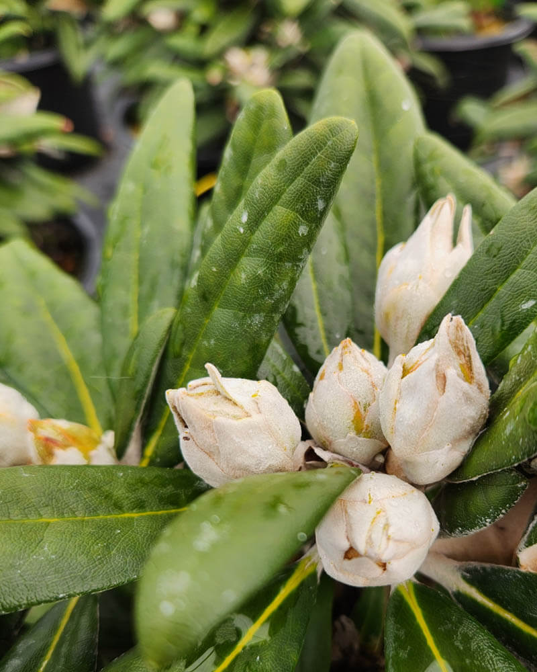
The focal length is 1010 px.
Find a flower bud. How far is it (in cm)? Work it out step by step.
Position in the image: (435, 403)
Endpoints: (416, 482), (456, 316)
Apparent size = √((456 - 416)² + (482 - 316)²) = 171 px
Actual size ≈ 3.8 cm
Distance from the camera = focal length × actual size / apparent size = 1010 × 3.8 / 171 = 22.4 cm
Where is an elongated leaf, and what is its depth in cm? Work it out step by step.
Position in the image: (252, 270)
Endpoints: (144, 464), (337, 119)
Apparent size = √((337 - 144)² + (464 - 119)²) = 395 px
Actual size ≈ 9.9 cm
Distance from the camera = focal length × actual size / apparent size = 1010 × 9.9 / 395 = 25.3 cm
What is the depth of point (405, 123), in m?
0.313
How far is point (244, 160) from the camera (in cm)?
28.2
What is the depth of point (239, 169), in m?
0.283
